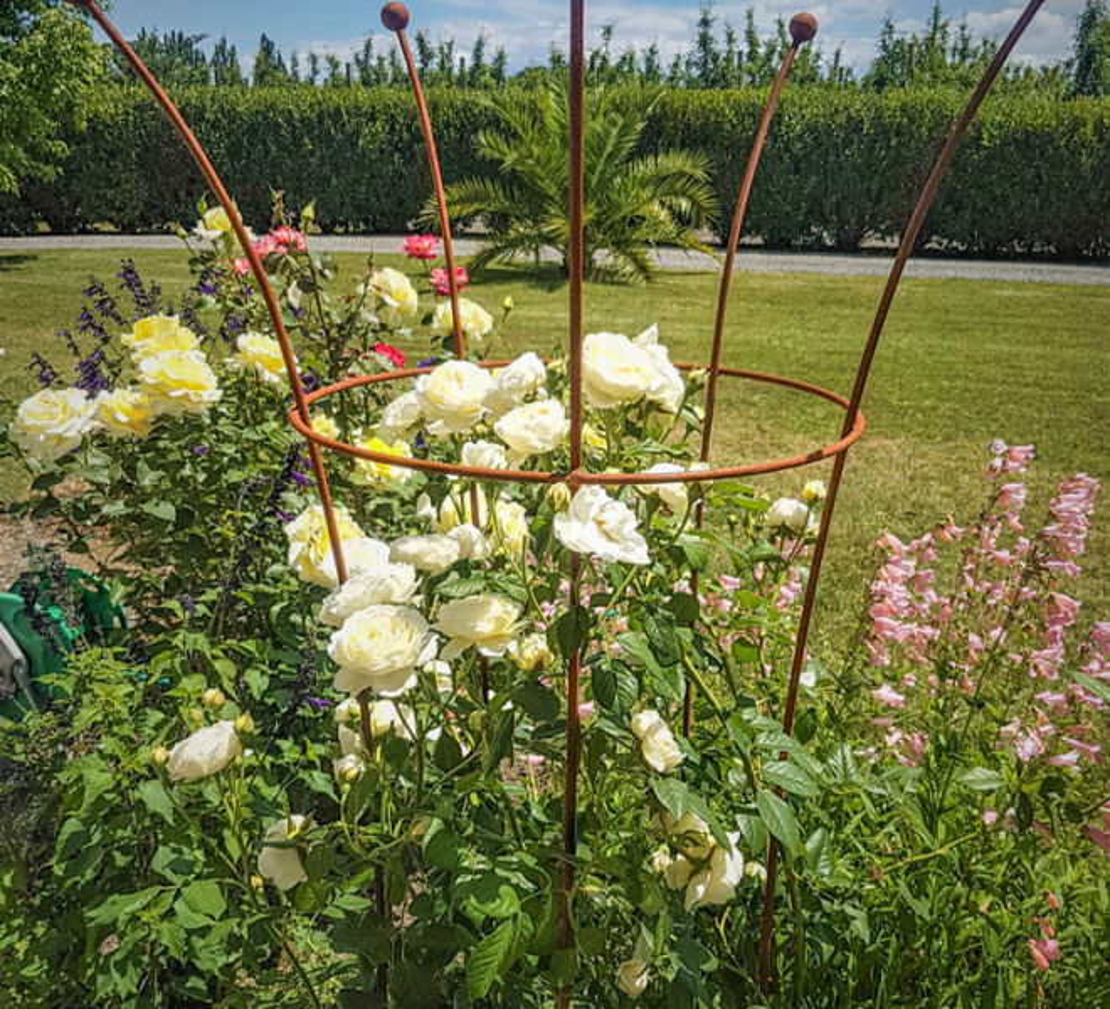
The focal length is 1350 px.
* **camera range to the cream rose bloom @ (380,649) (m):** 1.23
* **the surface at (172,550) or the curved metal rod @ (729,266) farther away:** surface at (172,550)
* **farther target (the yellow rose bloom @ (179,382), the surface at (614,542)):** yellow rose bloom @ (179,382)
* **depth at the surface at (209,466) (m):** 2.05
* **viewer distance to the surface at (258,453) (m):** 2.15
